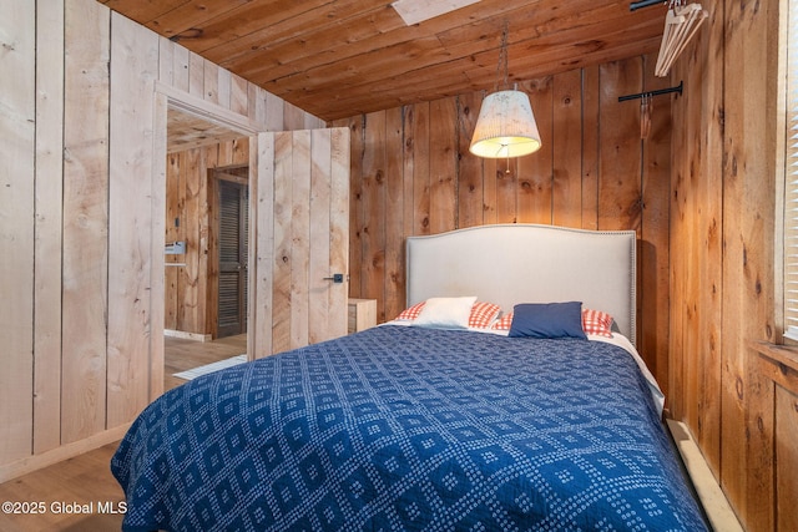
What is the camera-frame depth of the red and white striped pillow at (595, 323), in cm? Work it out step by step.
Edges: (582, 323), (613, 323)
True span across the line of sight ≈ 18.9 cm
Span in pixels = 613 − 582 = 31 px
Focal length ≈ 380 px
Depth = focal length × true span / span in pixels = 380 × 18.9 / 31 = 231.7 cm
